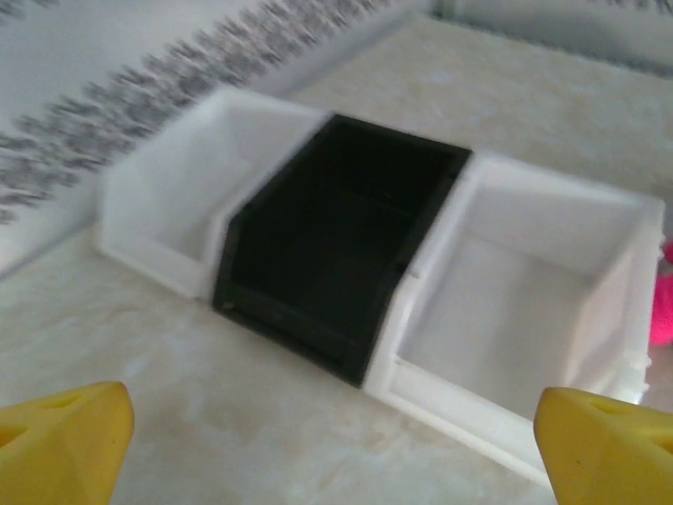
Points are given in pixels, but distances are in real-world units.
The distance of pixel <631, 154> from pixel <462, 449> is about 341 millimeters.
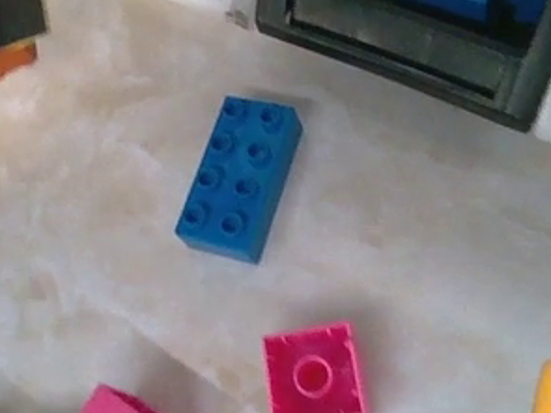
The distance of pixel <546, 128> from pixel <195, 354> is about 156 millimeters.
